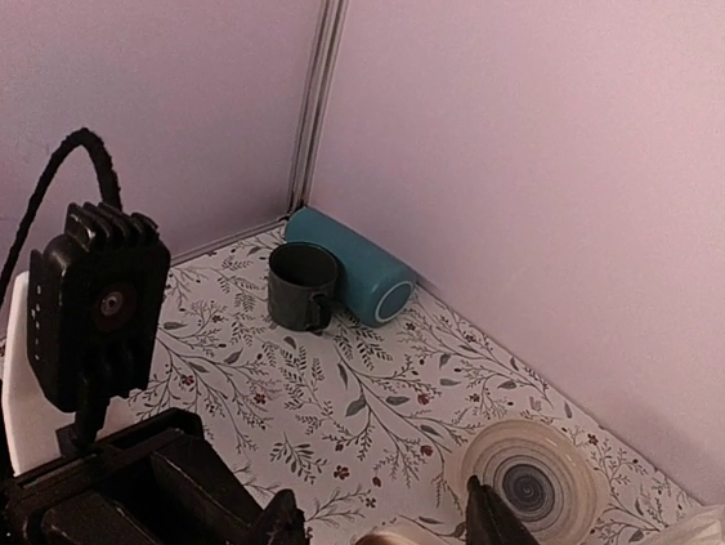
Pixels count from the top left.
* **distance from camera to the point at x=587, y=438:** 53 centimeters
* **the point at x=638, y=48 vs the point at x=511, y=452 nearer:** the point at x=638, y=48
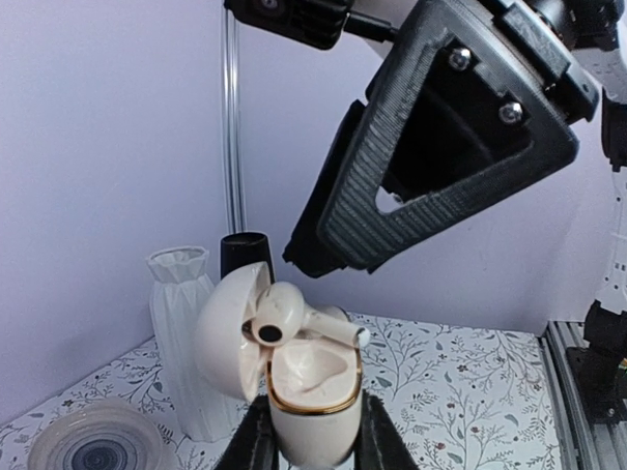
* **distance from camera to the point at x=194, y=441:** 38 centimeters
* **the point at x=43, y=285 vs the point at x=549, y=145 nearer:** the point at x=549, y=145
